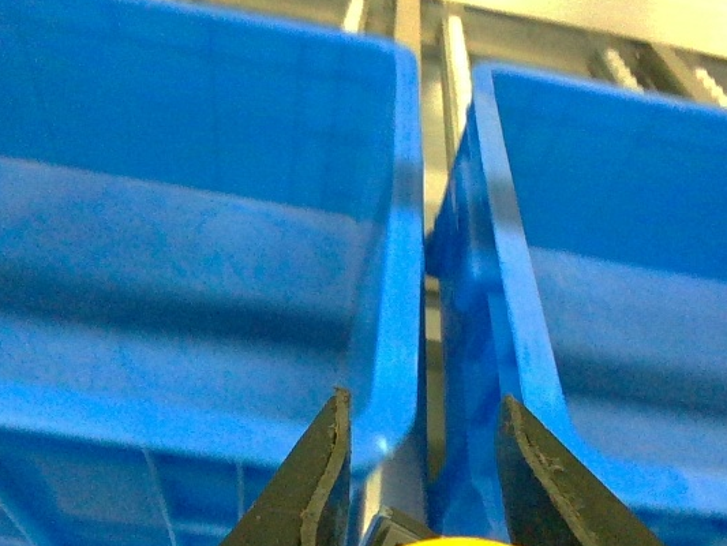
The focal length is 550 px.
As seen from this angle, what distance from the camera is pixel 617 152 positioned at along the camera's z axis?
434 millimetres

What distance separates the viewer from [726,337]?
47.5 centimetres

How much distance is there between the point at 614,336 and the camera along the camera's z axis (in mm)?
454

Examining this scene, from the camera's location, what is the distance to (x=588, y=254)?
1.677 feet

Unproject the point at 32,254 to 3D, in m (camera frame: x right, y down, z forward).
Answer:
(-0.248, -0.014, 0.415)

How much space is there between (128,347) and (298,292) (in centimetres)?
12.5

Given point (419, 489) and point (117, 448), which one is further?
point (419, 489)

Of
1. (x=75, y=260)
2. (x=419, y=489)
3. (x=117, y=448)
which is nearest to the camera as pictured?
(x=117, y=448)

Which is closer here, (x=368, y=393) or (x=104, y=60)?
(x=368, y=393)

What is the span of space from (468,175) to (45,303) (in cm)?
30.2

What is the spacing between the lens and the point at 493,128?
1.104 feet

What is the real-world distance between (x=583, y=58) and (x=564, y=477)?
1087 millimetres

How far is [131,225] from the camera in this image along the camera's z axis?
1.470ft

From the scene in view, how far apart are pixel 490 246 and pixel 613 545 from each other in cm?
20.7

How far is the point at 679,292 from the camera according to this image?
504 millimetres

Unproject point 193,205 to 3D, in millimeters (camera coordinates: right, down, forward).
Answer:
(-144, -57, 472)

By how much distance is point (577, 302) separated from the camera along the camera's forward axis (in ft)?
1.56

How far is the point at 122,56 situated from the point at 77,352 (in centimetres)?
21.3

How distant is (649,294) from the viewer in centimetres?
49.6

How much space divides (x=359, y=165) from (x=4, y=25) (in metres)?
0.27

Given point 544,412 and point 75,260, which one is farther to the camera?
point 75,260

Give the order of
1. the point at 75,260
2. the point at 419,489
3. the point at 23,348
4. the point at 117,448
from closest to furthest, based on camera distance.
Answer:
1. the point at 117,448
2. the point at 419,489
3. the point at 23,348
4. the point at 75,260

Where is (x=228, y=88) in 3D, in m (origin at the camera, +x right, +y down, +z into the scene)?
(-0.100, -0.137, 0.413)
